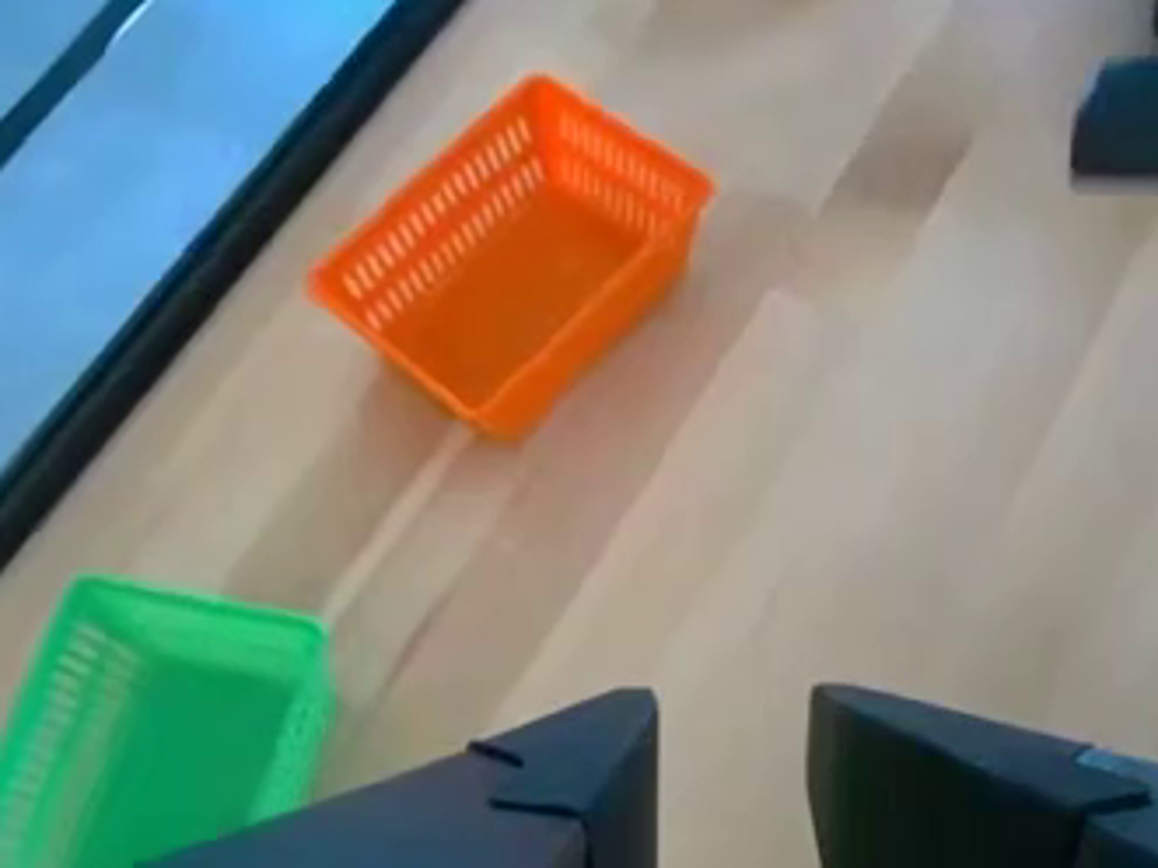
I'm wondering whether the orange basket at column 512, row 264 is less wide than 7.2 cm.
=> Nope
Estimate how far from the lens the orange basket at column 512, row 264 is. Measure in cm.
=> 56.0 cm
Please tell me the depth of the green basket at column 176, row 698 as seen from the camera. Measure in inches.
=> 19.3 in
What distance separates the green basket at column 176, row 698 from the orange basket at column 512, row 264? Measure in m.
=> 0.259 m
